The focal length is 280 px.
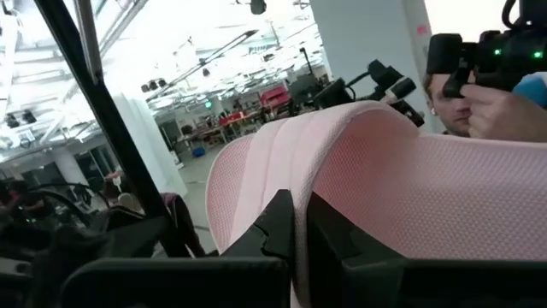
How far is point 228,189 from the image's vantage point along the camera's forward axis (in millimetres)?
159

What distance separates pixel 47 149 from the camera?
15.700 ft

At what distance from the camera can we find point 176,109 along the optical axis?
224.92 inches

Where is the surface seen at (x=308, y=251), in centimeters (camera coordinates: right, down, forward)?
(1.0, 2.9, 8.5)

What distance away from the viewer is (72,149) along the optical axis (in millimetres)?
4910

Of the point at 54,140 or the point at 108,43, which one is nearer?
the point at 108,43

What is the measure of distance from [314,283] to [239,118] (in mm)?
5815

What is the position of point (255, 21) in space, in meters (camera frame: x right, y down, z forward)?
(-0.371, -2.560, 5.246)

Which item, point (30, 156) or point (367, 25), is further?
point (30, 156)

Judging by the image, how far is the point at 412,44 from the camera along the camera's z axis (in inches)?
117.00

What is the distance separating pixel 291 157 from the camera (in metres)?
0.111

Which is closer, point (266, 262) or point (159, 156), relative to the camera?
point (266, 262)

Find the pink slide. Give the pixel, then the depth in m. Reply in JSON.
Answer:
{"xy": [297, 199], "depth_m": 0.092}

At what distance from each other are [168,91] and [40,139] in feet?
7.587

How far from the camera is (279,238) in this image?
67 mm

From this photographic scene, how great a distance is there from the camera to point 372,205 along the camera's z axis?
0.149 metres

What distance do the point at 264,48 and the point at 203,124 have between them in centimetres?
197.3

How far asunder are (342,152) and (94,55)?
575 mm
